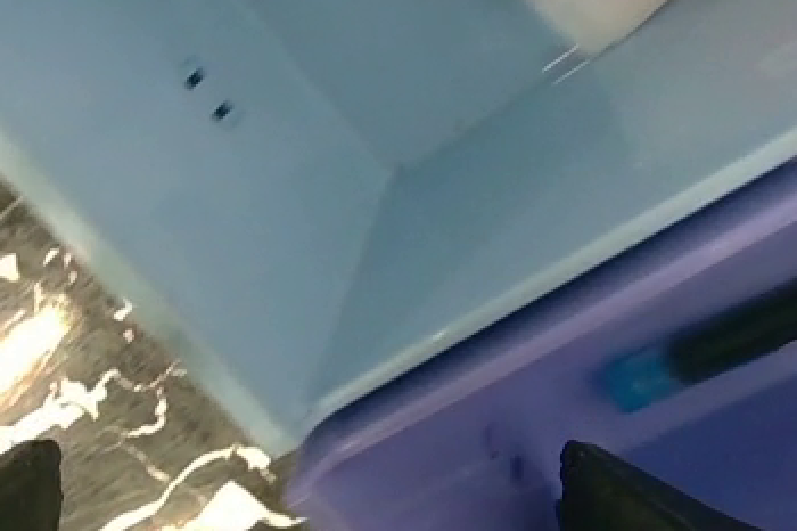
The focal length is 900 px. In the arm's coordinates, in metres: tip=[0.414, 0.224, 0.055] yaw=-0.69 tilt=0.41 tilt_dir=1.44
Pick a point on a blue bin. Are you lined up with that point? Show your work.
Blue bin: pixel (317, 146)
Going straight down, the gripper lands at: (351, 335)
Offset right in the picture ≈ -0.003 m
Offset up in the picture ≈ 0.047 m
Picture right, in the arm's axes = (cos(yaw), sin(yaw)) = (cos(-0.69), sin(-0.69)) = (0.771, -0.637)
Picture up, in the arm's axes = (-sin(yaw), cos(yaw)) = (0.637, 0.771)
Move = offset right × picture right + offset up × picture up = -0.003 × (0.771, -0.637) + 0.047 × (0.637, 0.771) = (0.028, 0.038) m
Target = tip + move = (0.414, 0.224) + (0.028, 0.038) = (0.442, 0.262) m
Distance to move = √(0.028² + 0.038²) = 0.047 m
Lined up (within 0.02 m)? 0.047 ≥ 0.02, so no
